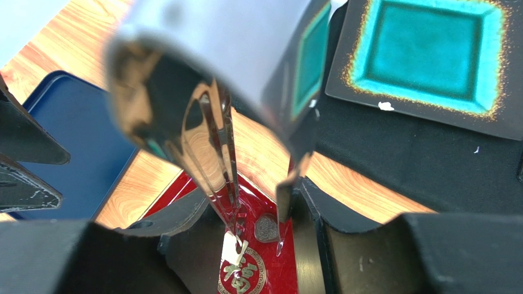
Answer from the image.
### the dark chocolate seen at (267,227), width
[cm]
The width of the dark chocolate seen at (267,227) is 2.4 cm.

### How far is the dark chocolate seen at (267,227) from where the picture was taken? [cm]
Seen from the camera, the dark chocolate seen at (267,227) lies at a depth of 27.3 cm.

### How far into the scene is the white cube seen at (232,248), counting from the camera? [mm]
Seen from the camera, the white cube seen at (232,248) lies at a depth of 273 mm.

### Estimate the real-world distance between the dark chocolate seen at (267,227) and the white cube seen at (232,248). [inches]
A straight line from the dark chocolate seen at (267,227) to the white cube seen at (232,248) would be 1.7 in long.

